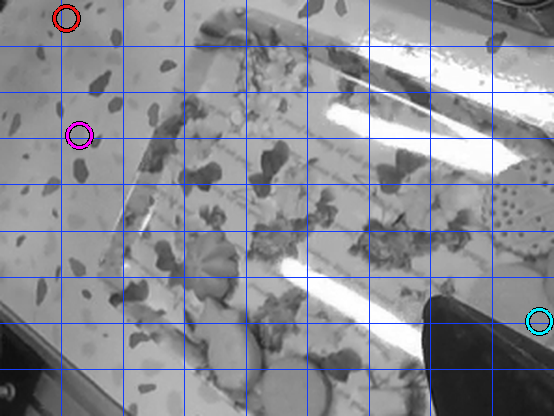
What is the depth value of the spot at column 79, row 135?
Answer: 22 inches
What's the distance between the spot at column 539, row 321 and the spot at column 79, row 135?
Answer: 14 inches
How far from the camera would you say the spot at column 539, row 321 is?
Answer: 14 inches
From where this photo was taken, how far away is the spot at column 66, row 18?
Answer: 23 inches
